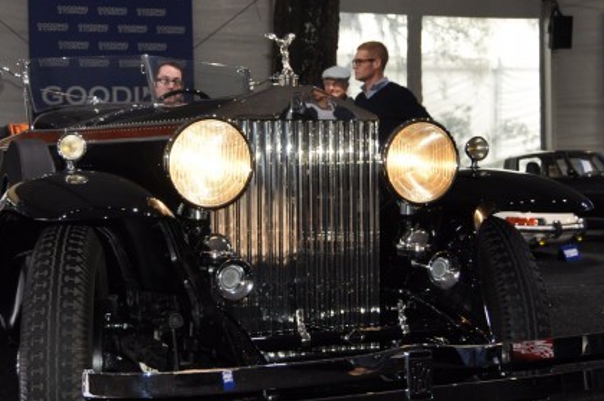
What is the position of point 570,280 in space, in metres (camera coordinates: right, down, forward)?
(2.05, 0.62, 6.03)

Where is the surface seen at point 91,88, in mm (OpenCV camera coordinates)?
(-1090, -581, 3677)

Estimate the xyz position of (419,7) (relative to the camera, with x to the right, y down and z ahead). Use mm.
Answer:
(1690, -2835, 11028)

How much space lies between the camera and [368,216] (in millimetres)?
2399

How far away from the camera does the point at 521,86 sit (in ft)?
38.9

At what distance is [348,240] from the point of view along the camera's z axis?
238 centimetres

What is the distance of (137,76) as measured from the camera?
3.45m

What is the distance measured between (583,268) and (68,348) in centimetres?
580

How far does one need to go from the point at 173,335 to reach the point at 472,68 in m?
10.1

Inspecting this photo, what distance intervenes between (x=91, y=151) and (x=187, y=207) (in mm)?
588

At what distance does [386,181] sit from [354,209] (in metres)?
0.14

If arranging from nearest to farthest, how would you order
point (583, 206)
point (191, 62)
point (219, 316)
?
point (219, 316) < point (583, 206) < point (191, 62)

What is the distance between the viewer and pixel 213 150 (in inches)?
82.0

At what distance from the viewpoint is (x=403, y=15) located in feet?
35.9

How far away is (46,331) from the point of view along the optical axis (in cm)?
178

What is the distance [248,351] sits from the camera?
79.5 inches

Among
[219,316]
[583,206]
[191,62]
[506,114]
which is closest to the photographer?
[219,316]

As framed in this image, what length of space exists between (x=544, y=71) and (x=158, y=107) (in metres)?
10.1

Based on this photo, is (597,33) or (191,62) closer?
(191,62)

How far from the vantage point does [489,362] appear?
194 cm

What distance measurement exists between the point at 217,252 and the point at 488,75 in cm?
1023

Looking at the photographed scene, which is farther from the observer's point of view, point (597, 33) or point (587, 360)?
point (597, 33)

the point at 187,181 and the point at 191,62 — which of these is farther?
the point at 191,62
